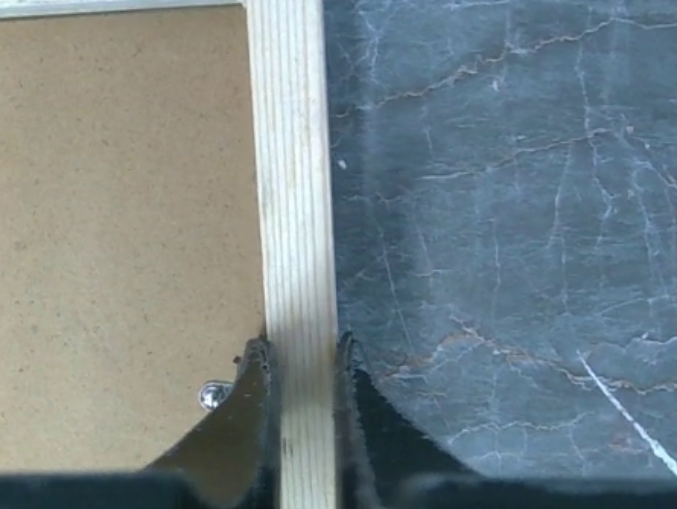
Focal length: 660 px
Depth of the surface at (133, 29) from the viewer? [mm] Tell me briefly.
In camera coordinates, the surface at (133, 29) has a depth of 145 mm.
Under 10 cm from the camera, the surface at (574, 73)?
No
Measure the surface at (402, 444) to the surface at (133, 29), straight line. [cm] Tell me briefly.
Measured point to point, the surface at (402, 444) and the surface at (133, 29) are 10.8 cm apart.
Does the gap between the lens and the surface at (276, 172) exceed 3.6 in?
Yes
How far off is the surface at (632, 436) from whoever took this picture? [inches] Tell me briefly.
From the viewpoint of this photo, the surface at (632, 436) is 6.7 in away.
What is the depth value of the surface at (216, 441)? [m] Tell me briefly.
The surface at (216, 441) lies at roughly 0.086 m from the camera.
